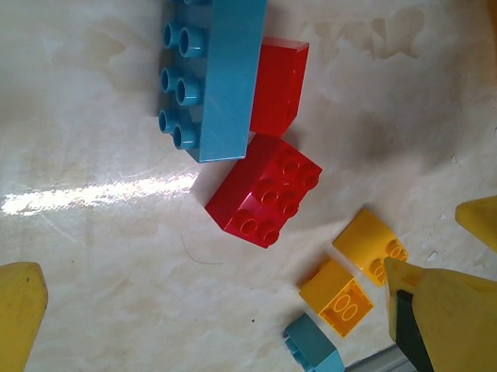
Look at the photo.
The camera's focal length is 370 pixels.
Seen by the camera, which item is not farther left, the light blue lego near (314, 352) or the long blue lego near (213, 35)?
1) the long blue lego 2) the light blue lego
2)
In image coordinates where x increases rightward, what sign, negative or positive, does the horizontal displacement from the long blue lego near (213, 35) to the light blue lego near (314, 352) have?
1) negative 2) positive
2)
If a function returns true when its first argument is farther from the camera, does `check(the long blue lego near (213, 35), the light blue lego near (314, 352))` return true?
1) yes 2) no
2)
